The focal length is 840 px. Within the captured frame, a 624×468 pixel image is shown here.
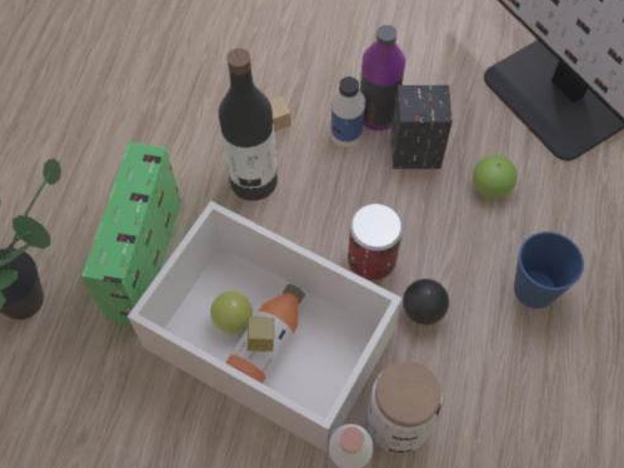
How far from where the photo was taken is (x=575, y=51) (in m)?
1.30

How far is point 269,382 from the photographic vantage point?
117.3cm

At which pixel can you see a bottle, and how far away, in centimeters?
(349, 452), 101.8 centimeters

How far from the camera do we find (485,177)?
1.27 metres

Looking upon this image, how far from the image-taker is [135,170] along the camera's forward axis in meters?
1.16

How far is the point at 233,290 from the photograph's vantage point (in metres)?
1.19

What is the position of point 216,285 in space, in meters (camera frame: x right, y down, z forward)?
(-0.141, 0.077, 1.242)

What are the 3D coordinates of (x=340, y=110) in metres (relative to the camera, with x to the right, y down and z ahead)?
(0.044, -0.189, 1.278)

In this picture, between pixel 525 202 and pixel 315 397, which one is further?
pixel 525 202

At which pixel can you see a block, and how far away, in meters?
(280,114), 1.345 meters

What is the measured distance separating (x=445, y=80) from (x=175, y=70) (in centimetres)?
46.3

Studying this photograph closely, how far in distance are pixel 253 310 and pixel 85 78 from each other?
0.53 m

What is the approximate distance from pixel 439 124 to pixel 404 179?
0.13 meters

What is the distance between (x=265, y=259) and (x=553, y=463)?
0.48m

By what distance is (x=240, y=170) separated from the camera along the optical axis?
1.24m

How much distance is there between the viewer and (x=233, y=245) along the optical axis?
1.24m

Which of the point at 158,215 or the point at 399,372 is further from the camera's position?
the point at 158,215

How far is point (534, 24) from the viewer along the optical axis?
1.35m

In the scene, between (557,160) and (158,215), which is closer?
(158,215)
